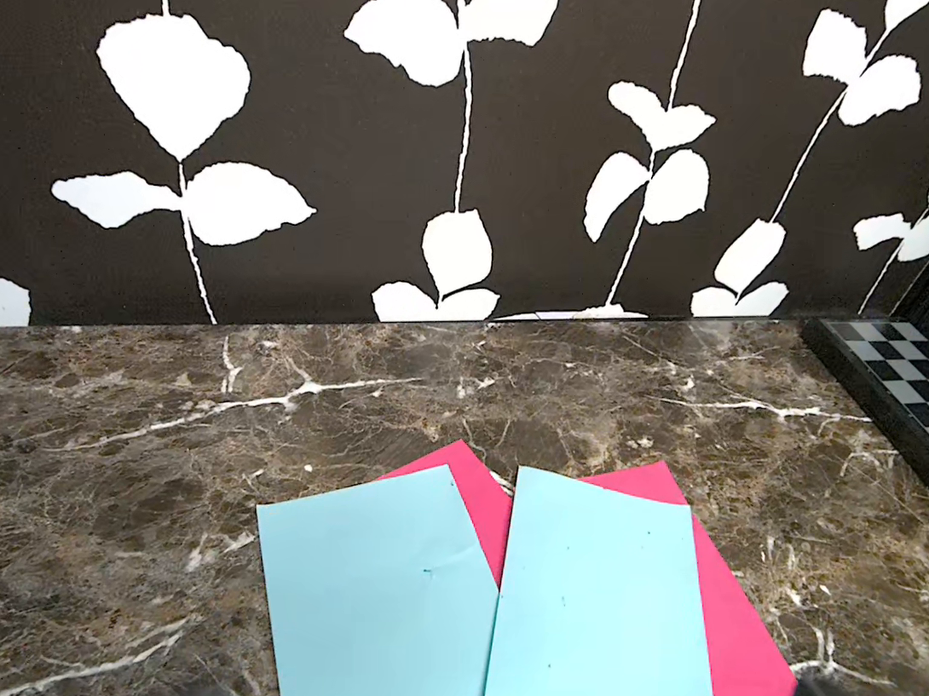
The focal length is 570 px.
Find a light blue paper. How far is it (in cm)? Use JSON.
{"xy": [381, 590], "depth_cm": 39.3}
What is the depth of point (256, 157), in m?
0.491
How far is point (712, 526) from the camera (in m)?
0.483
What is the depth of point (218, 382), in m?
0.500
